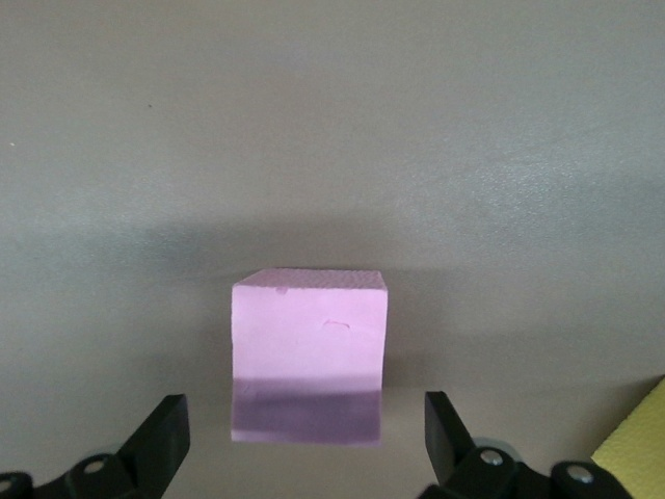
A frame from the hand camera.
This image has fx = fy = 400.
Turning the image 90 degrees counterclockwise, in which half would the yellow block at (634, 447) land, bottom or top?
Top
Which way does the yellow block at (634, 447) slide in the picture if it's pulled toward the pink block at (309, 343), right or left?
Left
